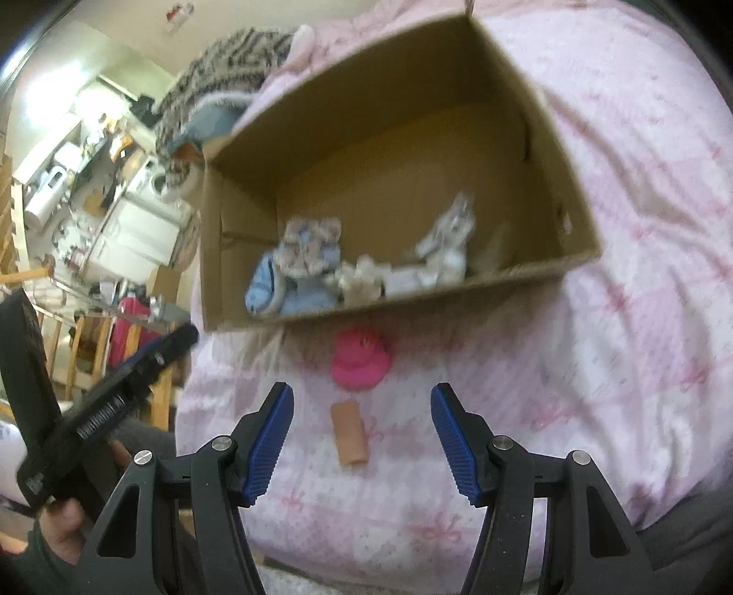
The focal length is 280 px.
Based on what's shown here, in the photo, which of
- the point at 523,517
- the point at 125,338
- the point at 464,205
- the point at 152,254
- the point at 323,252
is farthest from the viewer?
the point at 152,254

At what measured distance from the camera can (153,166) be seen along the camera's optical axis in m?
2.024

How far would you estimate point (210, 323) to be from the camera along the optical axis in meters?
0.226

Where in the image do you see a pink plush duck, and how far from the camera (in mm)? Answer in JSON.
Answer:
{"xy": [362, 361], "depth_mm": 199}

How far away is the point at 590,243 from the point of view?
88 millimetres

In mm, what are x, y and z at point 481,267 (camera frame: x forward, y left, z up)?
(177, -79, 33)

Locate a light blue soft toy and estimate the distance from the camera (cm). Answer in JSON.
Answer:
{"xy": [271, 288], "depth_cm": 24.3}

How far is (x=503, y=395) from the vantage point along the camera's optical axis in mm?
158

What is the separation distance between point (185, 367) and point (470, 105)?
5.665ft

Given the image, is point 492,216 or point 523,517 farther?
point 492,216

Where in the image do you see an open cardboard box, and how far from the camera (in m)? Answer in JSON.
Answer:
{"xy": [568, 192], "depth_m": 0.098}

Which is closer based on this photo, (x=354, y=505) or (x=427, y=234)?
(x=354, y=505)

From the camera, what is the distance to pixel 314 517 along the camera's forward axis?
180 mm

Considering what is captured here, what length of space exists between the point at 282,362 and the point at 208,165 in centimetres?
22.5

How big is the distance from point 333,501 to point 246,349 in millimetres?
194

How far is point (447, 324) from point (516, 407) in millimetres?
77

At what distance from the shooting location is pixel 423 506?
15.0 cm

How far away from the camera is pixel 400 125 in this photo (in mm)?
228

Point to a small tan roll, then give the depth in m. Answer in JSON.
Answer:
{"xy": [351, 432], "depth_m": 0.202}

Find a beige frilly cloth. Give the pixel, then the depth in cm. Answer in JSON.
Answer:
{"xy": [362, 279], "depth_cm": 21.3}

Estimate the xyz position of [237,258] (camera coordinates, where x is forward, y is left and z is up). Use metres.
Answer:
(0.261, 0.129, 0.060)

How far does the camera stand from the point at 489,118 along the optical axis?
18.3 cm
